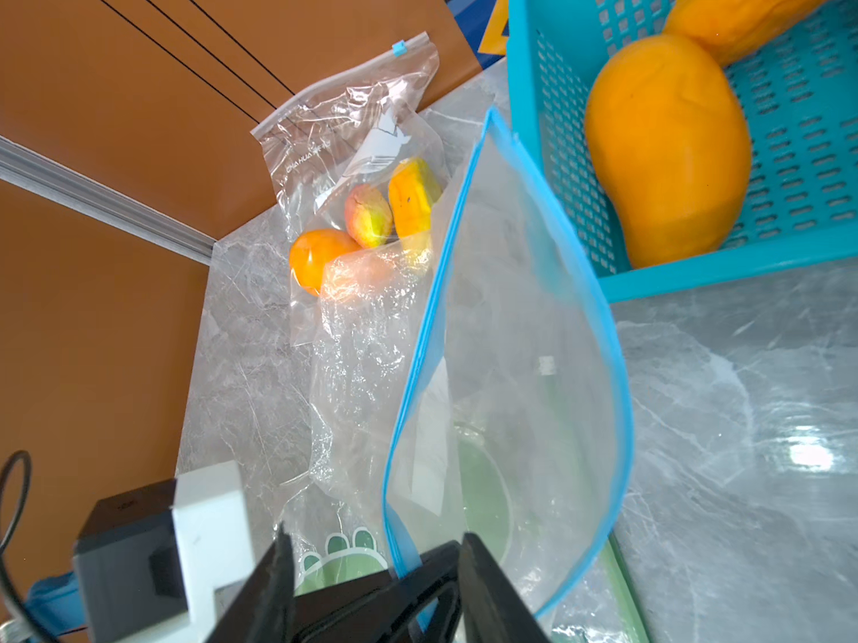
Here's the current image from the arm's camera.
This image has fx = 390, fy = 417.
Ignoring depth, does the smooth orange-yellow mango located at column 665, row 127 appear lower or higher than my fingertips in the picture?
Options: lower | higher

higher

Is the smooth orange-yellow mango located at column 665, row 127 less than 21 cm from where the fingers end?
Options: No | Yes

No

